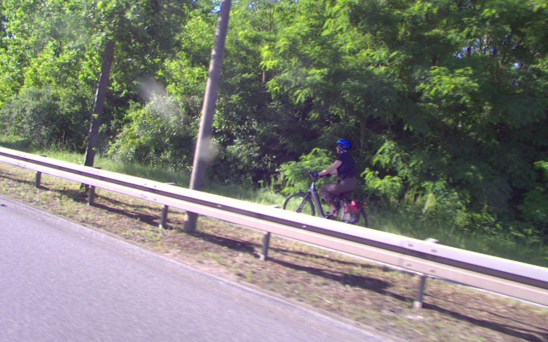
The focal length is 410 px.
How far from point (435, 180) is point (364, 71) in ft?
12.3

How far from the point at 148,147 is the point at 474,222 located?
11757mm

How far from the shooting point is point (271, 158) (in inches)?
529

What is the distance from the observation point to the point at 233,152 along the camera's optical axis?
13.6 metres

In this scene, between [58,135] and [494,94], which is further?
[58,135]

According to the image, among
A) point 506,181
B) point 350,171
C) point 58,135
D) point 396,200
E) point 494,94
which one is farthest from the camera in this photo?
point 58,135

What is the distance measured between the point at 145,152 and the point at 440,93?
1124 centimetres

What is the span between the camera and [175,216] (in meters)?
7.85

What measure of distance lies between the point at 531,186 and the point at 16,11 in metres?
13.4

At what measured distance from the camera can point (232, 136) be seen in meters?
14.6

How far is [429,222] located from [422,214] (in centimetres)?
73

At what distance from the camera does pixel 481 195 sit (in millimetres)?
10766

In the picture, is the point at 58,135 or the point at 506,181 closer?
the point at 506,181

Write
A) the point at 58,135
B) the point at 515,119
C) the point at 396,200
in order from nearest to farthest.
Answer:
the point at 515,119 → the point at 396,200 → the point at 58,135

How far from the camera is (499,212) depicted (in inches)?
418

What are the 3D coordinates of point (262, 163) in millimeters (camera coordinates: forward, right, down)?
(13488, -385, -226)

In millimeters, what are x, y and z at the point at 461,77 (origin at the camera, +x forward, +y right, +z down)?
(8951, 3983, -1930)

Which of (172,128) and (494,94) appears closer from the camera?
(494,94)

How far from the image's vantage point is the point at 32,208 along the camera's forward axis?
7.12m

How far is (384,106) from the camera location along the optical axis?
9341mm

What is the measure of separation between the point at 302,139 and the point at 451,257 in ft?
21.5

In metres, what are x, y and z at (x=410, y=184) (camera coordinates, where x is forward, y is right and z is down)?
(12.11, 3.91, 0.36)

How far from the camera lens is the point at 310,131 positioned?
13.6m
